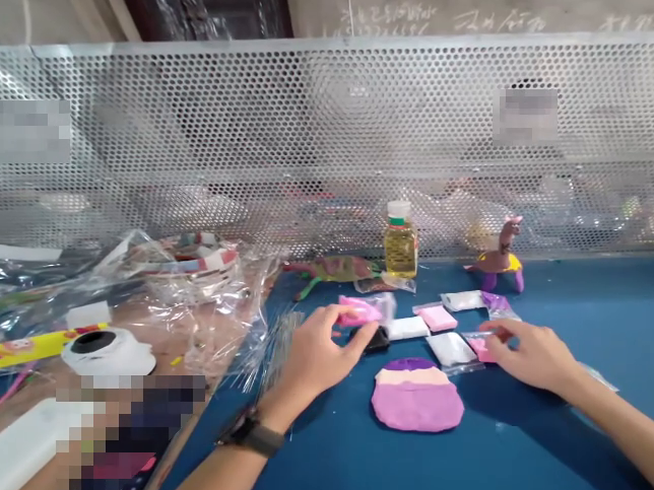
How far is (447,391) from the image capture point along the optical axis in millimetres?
367

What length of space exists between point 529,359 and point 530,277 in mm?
355

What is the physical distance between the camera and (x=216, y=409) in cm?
41.6

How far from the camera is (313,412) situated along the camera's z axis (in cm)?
38.1

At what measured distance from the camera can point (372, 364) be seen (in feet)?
1.423

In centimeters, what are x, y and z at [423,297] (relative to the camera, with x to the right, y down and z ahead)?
(17.5, 12.6, 56.8)

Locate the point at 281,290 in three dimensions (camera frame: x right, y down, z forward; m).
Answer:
(-0.083, 0.119, 0.660)

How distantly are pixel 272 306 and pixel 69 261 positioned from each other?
1.650 ft

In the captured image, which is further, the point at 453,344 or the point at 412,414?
the point at 453,344

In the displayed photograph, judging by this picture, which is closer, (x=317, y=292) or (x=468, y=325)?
(x=468, y=325)

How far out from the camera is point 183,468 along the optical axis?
0.356 meters

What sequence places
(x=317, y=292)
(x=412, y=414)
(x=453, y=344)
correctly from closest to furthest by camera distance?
(x=412, y=414)
(x=453, y=344)
(x=317, y=292)

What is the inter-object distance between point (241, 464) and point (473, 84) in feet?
4.157

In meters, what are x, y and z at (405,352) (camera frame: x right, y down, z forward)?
(0.113, 0.205, 0.446)

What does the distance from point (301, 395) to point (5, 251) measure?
843mm

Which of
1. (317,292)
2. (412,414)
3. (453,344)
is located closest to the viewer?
(412,414)

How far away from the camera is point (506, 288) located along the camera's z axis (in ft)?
1.839

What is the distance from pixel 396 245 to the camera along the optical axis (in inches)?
24.19

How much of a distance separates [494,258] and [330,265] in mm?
307

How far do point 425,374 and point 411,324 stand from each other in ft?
0.359

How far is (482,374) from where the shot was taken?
389 millimetres

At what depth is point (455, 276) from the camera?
642mm
